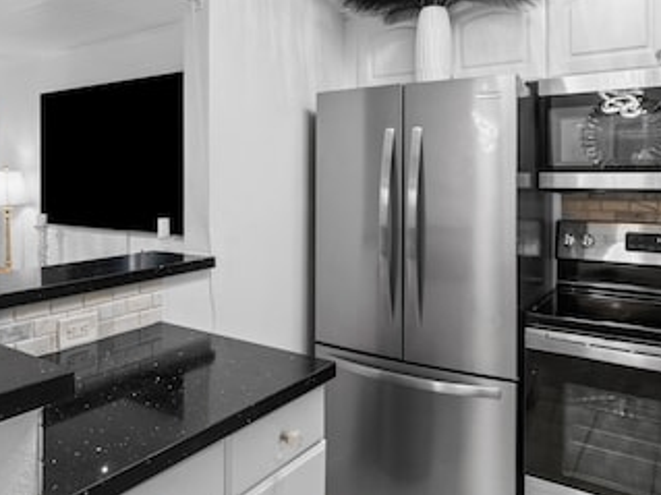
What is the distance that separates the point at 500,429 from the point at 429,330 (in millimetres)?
404

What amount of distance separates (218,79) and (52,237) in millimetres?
3289

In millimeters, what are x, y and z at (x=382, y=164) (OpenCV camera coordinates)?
(198, -335, 2376)

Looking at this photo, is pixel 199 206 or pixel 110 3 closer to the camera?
pixel 199 206

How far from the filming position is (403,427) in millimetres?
2446

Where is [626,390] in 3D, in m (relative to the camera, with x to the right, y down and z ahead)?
(0.94, 0.44, 2.10)

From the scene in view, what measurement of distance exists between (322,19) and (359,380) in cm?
161

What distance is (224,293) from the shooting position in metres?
2.23

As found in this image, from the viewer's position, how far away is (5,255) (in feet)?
16.9

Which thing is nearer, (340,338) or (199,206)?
(199,206)

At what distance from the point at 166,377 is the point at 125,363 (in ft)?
0.61

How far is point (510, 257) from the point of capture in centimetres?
218

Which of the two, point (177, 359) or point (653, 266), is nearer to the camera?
point (177, 359)

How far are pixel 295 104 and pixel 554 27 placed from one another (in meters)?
1.08

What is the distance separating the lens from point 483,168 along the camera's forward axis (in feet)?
7.18

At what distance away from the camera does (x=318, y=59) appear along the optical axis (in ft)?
8.86

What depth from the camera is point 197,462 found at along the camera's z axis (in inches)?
47.8

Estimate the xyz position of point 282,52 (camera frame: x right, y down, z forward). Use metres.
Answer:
(-0.20, -0.82, 2.44)

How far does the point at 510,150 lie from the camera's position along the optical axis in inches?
84.3

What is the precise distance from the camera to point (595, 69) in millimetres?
2313

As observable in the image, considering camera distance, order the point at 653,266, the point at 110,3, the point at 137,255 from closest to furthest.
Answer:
the point at 137,255 → the point at 653,266 → the point at 110,3

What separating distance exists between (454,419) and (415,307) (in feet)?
1.37

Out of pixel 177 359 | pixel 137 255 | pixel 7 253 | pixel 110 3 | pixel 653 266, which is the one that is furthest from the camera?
pixel 7 253
